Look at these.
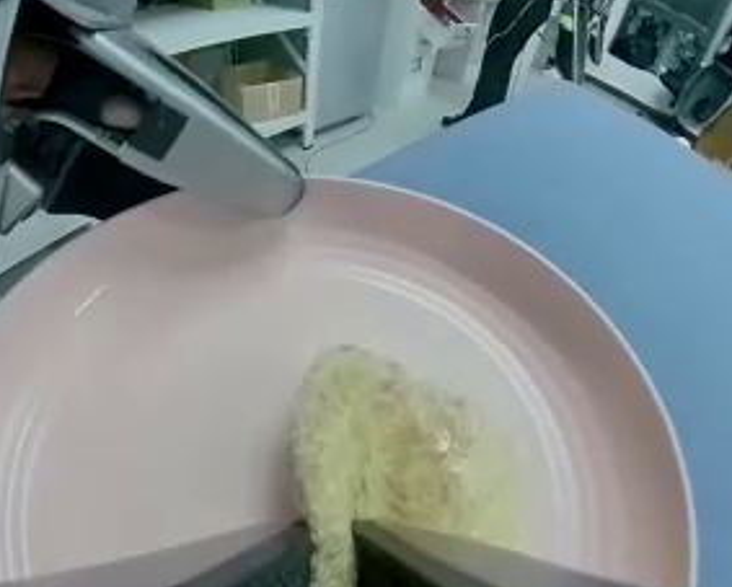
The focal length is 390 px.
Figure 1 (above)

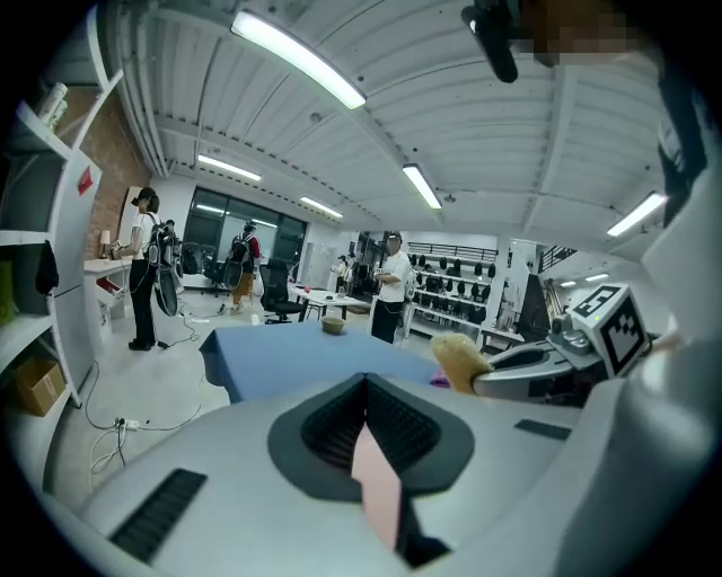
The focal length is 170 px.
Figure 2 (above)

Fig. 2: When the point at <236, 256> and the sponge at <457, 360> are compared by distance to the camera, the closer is the sponge at <457, 360>.
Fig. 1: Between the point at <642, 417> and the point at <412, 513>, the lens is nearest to the point at <412, 513>.
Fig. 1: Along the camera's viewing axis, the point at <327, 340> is 15.7 cm out.
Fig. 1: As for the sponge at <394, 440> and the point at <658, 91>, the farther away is the point at <658, 91>.
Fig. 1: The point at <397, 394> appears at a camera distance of 12.4 cm.
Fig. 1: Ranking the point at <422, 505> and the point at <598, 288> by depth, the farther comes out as the point at <598, 288>.
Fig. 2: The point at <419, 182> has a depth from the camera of 203.5 cm.
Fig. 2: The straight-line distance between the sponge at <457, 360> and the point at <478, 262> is 344.5 cm.
